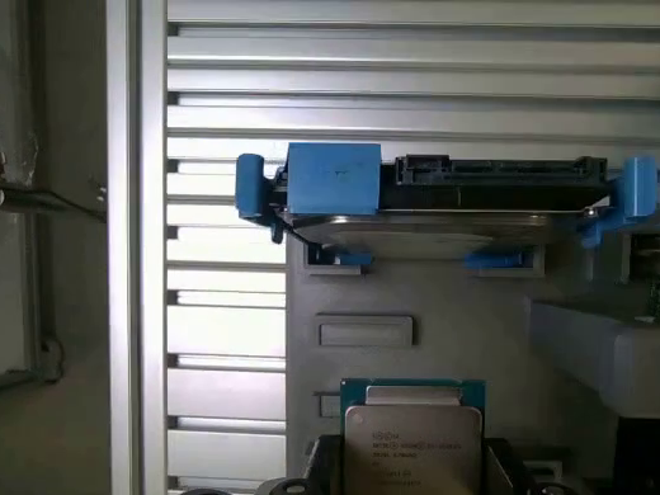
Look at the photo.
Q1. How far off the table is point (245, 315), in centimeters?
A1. roughly 0.0 centimetres

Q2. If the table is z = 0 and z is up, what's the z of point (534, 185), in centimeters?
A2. roughly 15.4 centimetres

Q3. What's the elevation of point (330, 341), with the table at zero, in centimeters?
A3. roughly 1.6 centimetres

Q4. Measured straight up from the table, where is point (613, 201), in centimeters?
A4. roughly 15.4 centimetres

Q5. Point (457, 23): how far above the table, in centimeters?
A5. roughly 0.0 centimetres

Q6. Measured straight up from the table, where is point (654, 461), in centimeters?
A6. roughly 5.9 centimetres

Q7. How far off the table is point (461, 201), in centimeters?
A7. roughly 15.4 centimetres

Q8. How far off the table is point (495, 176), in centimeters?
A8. roughly 15.4 centimetres

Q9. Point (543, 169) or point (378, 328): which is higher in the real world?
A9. point (543, 169)

